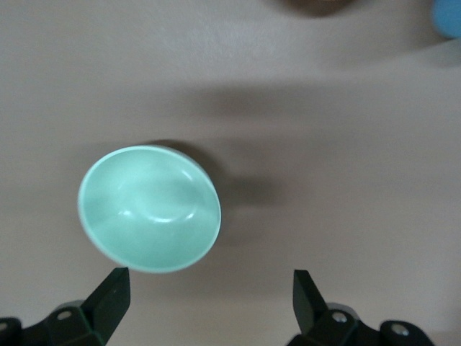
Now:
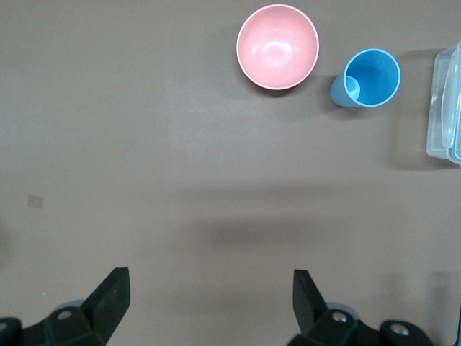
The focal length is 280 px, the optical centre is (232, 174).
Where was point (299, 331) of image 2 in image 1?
on the gripper
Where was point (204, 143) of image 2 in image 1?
[176, 111]
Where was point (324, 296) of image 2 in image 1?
on the gripper
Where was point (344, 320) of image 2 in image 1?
on the gripper
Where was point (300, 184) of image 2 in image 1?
[345, 183]
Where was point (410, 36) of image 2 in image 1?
out of view
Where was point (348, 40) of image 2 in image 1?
out of view
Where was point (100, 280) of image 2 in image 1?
[32, 313]
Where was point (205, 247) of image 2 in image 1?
[186, 274]
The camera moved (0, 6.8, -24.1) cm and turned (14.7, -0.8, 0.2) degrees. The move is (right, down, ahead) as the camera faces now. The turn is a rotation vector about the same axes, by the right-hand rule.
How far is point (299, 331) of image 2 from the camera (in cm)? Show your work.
Same point in image 1: it moves with the camera, so can't triangulate
Estimated depth: about 56.3 cm
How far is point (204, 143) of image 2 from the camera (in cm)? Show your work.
Same point in image 1: (176, 111)
Lens distortion: small
Corrected for the turn = (176, 111) rotated by (-14.7, 0.8, -0.2) degrees = (181, 184)
Shift in y = 184 - 143 = 41 px
Pixels from centre = 184 - 174 = 10 px
Depth = (focal length * move down - pixels from centre * move ahead) / shift = (280 * 6.8 - 10 * (-24.1)) / 41 = (1904 - (-241)) / 41 = 2145 / 41 = 52.3 cm
